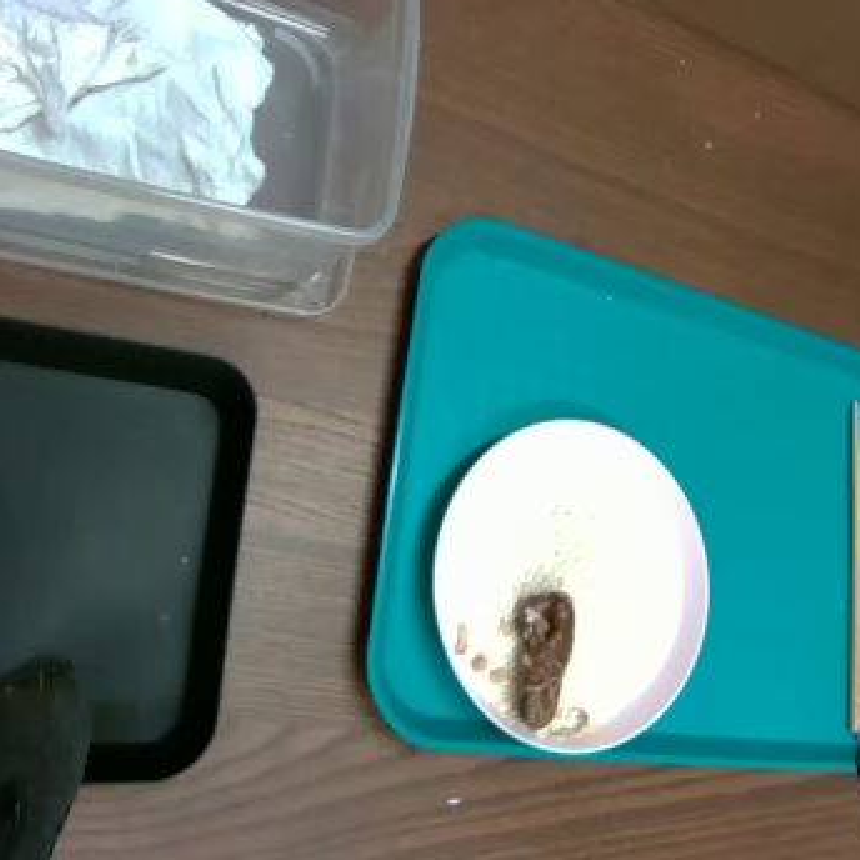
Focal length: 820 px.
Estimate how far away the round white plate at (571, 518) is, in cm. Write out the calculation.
Actual size ≈ 18.5 cm
Edges: (571, 421), (571, 751)
Apparent size = 751 − 421 = 330 px
Depth = focal length × actual size / apparent size = 820 × 18.5 / 330 = 46.0 cm
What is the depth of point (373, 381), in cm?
45.4
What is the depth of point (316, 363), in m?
0.440
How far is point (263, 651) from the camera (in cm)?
40.0
